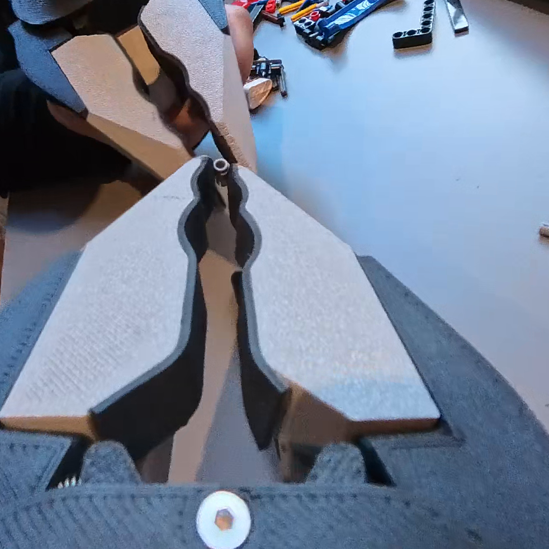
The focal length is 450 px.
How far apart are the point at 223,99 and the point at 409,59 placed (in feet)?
0.576

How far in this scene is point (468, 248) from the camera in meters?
0.201

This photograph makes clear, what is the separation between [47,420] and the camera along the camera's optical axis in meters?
0.064

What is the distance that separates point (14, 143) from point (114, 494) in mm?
304

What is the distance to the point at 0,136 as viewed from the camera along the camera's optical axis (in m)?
0.280

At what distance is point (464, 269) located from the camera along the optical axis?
197 millimetres

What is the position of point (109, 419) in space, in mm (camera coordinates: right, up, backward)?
(-24, -20, -66)

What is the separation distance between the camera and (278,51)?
32.6cm

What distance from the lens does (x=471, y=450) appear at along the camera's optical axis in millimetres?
68

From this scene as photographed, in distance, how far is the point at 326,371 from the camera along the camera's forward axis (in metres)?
0.076

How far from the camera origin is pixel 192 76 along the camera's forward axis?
156 mm

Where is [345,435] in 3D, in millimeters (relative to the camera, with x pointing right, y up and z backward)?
(9, -22, -69)

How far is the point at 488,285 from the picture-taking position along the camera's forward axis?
191 millimetres

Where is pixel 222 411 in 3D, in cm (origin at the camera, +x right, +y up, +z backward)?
(-2.3, -5.5, -19.5)
